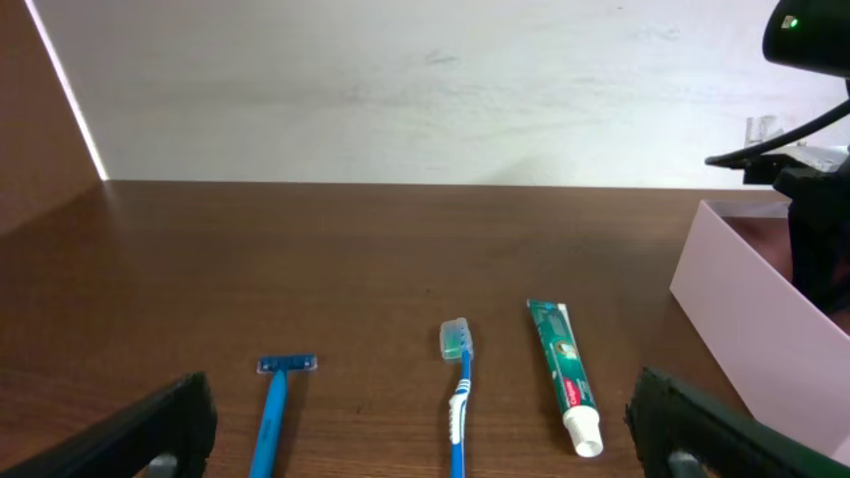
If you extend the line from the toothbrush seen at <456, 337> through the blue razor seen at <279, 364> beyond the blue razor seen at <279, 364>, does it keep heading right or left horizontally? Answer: left
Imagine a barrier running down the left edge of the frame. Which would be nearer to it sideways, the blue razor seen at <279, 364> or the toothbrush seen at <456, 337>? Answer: the blue razor
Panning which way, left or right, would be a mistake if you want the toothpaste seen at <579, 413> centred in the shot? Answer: left
